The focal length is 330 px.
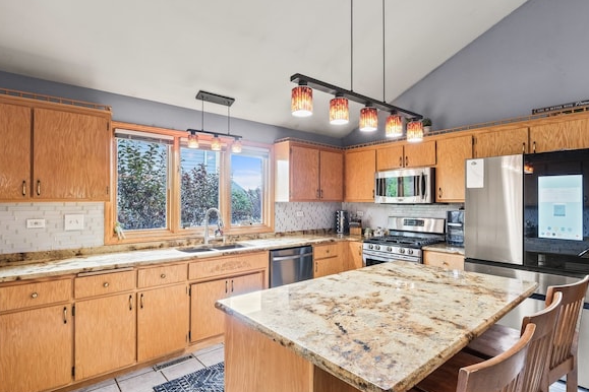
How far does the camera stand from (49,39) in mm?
2467

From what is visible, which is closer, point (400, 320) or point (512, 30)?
point (400, 320)

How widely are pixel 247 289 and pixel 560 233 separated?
109 inches

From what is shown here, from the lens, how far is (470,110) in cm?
382

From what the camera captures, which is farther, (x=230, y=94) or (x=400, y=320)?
(x=230, y=94)

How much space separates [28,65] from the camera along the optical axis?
2659mm

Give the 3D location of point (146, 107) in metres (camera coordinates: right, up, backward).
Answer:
(-1.52, 0.92, -3.41)

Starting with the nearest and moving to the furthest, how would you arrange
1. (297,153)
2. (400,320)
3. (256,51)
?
(400,320) → (256,51) → (297,153)

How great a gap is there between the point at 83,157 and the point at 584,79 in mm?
4577

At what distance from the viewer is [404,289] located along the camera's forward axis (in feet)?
5.82

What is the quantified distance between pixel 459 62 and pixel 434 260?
94.3 inches

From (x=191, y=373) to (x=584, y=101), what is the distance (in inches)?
168

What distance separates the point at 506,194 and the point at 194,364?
3.07 metres

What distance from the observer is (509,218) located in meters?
2.79

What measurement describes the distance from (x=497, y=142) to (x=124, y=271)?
364cm

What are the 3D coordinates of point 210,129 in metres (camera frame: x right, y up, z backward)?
(-0.99, 0.78, -3.86)

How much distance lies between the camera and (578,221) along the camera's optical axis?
2442mm

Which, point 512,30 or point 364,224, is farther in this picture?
point 364,224

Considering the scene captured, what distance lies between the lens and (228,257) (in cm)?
329

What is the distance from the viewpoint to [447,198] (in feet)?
12.0

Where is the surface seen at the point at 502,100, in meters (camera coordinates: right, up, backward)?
(2.30, 1.07, -3.60)

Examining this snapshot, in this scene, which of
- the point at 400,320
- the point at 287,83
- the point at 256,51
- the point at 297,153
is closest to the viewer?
the point at 400,320

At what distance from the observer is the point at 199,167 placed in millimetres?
3875
